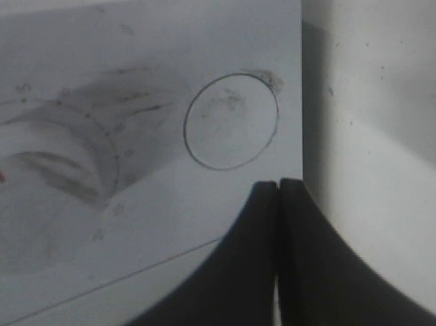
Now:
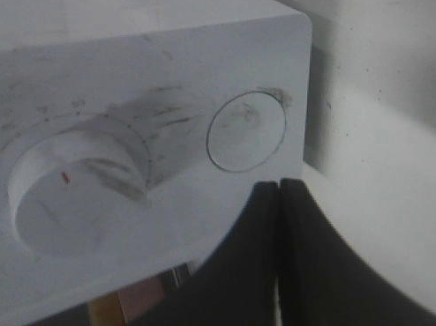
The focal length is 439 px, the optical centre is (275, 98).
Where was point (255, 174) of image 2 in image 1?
[246, 172]
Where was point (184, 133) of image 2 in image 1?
[156, 123]
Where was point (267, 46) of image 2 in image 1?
[248, 20]
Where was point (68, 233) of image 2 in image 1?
[13, 239]
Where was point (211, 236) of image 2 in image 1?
[199, 241]
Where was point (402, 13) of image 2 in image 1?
out of view
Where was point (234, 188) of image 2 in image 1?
[222, 185]
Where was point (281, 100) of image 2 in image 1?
[269, 84]
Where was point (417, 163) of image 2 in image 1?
[429, 150]
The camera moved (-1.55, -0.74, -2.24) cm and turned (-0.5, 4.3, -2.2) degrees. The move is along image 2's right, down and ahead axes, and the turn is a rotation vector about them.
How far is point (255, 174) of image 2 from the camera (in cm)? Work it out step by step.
Match in image 1: (246, 172)
Lens distortion: small
With the camera's turn undone = (246, 172) rotated by (0.5, -4.3, 2.2) degrees = (210, 167)
Shift in x = 210 - 255 = -45 px
Pixels from centre = 210 - 275 = -65 px
Depth = (focal length * move right - pixels from centre * move ahead) / shift = (439 * (-1.55) - (-65) * (-2.24)) / (-45) = (-680.45 - 145.6) / (-45) = -826.05 / (-45) = 18.4 cm
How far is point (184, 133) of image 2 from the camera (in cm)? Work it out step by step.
Match in image 1: (156, 123)
Lens distortion: small
With the camera's turn undone = (156, 123) rotated by (0.5, -4.3, 2.2) degrees = (119, 114)
Shift in x = 119 - 184 = -65 px
Pixels from centre = 119 - 275 = -156 px
Depth = (focal length * move right - pixels from centre * move ahead) / shift = (439 * (-1.55) - (-156) * (-2.24)) / (-65) = (-680.45 - 349.44) / (-65) = -1029.89 / (-65) = 15.8 cm
